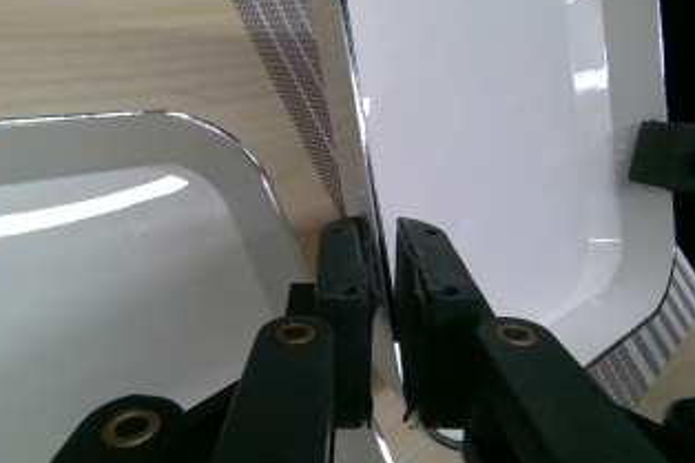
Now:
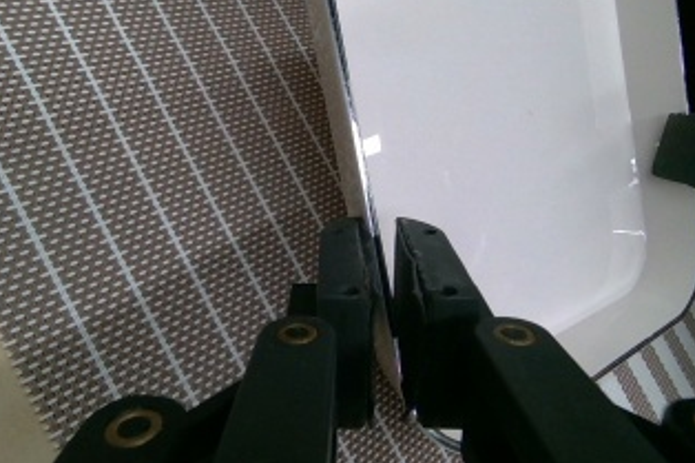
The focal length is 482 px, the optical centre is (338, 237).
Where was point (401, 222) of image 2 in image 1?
on the gripper
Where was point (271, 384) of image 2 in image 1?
on the gripper
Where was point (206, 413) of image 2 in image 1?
on the gripper
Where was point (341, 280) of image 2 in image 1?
on the gripper
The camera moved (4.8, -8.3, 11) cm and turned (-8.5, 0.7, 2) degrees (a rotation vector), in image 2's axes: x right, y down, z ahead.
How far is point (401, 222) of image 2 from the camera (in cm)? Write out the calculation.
Same point in image 1: it moves with the camera, so can't triangulate
Depth by eye ~ 10.4 cm
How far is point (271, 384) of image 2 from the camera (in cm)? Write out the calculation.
Same point in image 1: it moves with the camera, so can't triangulate
Depth by eye ~ 6.0 cm
